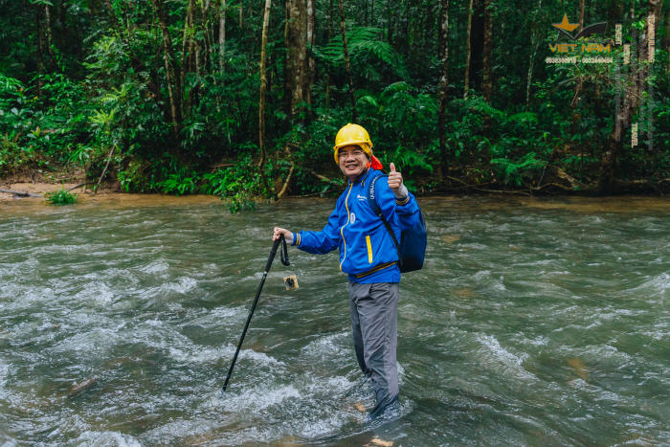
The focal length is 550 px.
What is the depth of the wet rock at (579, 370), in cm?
501.2
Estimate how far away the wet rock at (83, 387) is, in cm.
477.0
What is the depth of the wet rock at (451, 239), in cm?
1012.5
